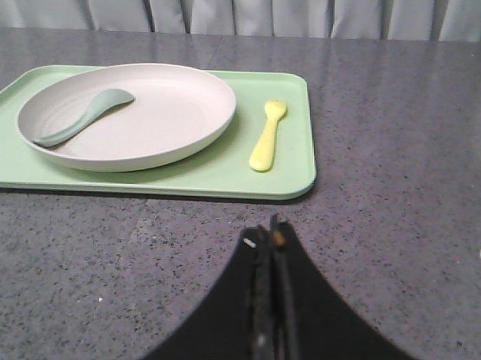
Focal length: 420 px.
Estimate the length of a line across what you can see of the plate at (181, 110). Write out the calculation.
True size: about 21.6 cm
Opposite edges: (19, 131), (235, 104)
Size in the image = sqrt((235 - 19)^2 + (131 - 104)^2) = 218 px
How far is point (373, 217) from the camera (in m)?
0.36
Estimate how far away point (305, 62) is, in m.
0.67
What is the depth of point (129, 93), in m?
0.52
